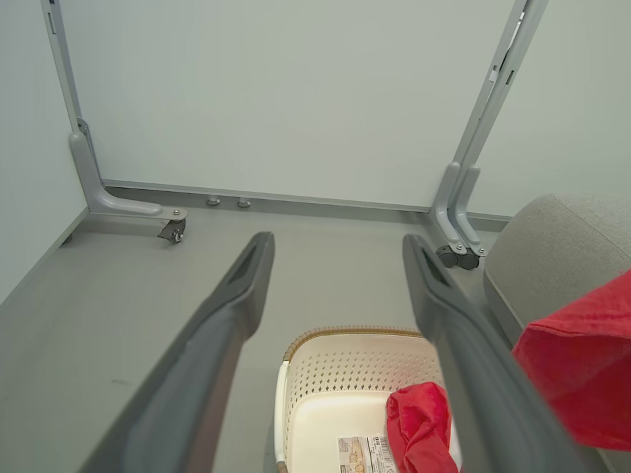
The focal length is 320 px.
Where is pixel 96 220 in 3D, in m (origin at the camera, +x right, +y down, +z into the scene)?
(-0.561, -0.042, 0.834)

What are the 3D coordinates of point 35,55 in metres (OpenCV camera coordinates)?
(-0.465, -0.300, 0.515)

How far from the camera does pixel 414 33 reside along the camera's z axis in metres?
0.693

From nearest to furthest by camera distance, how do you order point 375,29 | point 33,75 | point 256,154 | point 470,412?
point 470,412 → point 33,75 → point 375,29 → point 256,154

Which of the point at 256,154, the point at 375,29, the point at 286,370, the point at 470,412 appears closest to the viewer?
the point at 470,412

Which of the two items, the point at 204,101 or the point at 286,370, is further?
the point at 204,101

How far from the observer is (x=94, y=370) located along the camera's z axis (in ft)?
1.797

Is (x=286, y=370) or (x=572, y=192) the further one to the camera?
(x=572, y=192)

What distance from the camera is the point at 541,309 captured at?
0.547 meters

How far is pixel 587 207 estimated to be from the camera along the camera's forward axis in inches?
21.05

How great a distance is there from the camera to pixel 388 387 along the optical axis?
559 mm

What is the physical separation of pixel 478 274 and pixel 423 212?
0.290 m

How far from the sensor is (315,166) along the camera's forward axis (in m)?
0.872

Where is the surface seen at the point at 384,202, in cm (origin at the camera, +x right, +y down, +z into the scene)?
(21.0, -10.4, 96.6)

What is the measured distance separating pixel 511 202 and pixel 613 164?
340 mm

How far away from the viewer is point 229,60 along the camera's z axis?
69.5 cm

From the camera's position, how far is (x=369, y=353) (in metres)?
0.519

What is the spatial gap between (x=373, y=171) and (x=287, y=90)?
318 millimetres

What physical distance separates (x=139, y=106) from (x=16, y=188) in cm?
32.5

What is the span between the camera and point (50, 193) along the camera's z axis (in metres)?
0.606

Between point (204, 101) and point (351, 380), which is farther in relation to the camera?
point (204, 101)

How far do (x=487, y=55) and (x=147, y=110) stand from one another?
0.819m

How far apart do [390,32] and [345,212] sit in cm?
51.4
